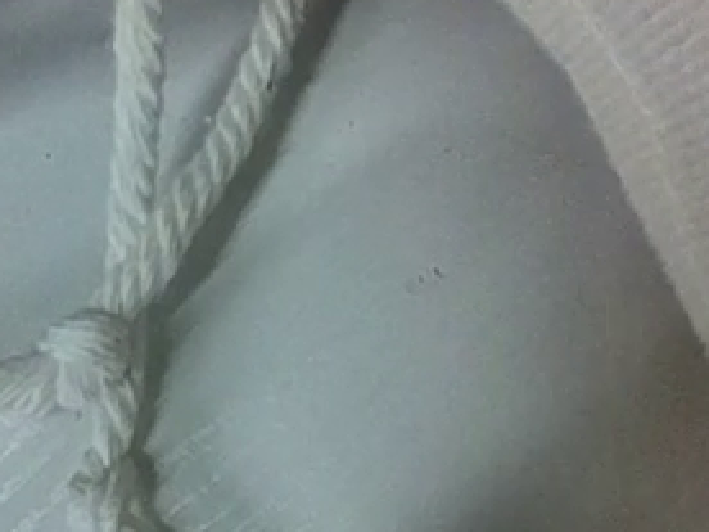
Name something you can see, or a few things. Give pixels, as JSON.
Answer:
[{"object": "knotted white cord", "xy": [101, 366]}]

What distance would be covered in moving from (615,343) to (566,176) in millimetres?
22

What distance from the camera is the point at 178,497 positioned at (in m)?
0.10

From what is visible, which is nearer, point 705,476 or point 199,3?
point 705,476

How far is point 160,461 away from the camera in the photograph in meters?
0.10

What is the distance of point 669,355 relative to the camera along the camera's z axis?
104 mm

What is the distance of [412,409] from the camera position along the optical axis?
0.10 meters

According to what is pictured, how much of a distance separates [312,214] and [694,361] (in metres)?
0.05

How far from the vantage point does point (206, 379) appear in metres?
0.10

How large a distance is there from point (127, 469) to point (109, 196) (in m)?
0.04

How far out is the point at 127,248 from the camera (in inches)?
4.31

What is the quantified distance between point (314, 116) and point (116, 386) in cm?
4.3

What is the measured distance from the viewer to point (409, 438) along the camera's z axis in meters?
0.10

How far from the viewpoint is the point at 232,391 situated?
0.344 feet

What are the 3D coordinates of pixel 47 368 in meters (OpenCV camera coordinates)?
(-0.038, 0.013, 0.105)

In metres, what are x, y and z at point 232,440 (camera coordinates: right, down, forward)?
(-0.014, 0.021, 0.103)
